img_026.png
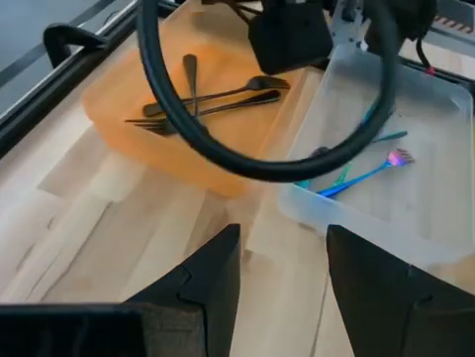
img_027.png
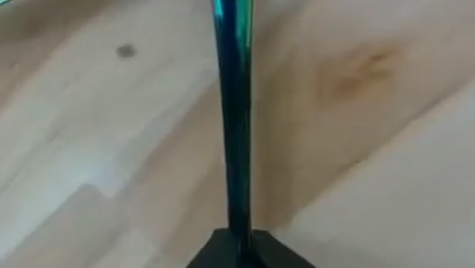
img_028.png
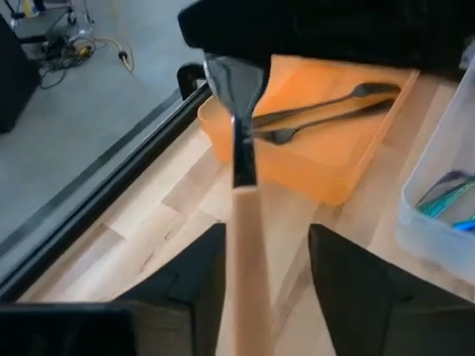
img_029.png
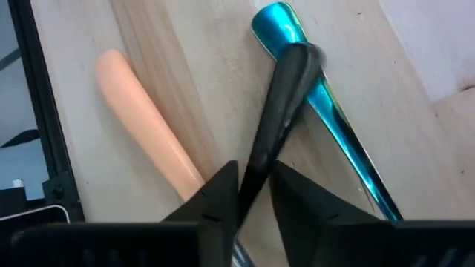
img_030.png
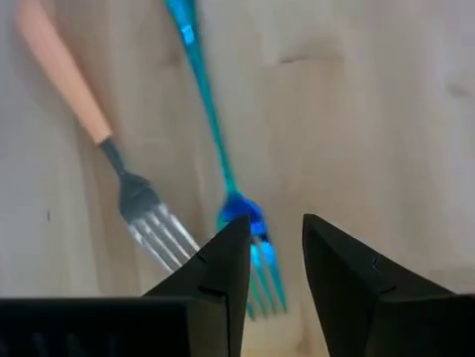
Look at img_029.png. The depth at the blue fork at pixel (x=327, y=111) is 3.8 inches.
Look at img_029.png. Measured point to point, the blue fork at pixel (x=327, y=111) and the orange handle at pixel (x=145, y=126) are 3.3 inches apart.
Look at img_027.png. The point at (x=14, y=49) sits 3.9 inches from the camera.
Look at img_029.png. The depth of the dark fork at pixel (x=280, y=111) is 3.8 inches.
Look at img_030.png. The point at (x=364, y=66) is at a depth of 6.6 inches.
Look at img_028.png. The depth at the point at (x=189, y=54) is 90.6 inches.
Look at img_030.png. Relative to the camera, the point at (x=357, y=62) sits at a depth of 6.7 inches.
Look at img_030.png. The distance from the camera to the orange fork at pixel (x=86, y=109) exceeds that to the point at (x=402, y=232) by 1.4 inches.
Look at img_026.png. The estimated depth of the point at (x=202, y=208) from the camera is 13.3 inches.
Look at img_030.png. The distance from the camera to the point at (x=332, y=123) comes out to 6.7 inches.
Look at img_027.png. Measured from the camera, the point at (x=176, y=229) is 4.5 inches away.
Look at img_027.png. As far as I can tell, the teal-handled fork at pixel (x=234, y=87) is 3.8 inches from the camera.
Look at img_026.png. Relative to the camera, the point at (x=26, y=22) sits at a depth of 73.1 inches.
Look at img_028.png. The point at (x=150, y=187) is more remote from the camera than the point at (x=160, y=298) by 12.8 inches.
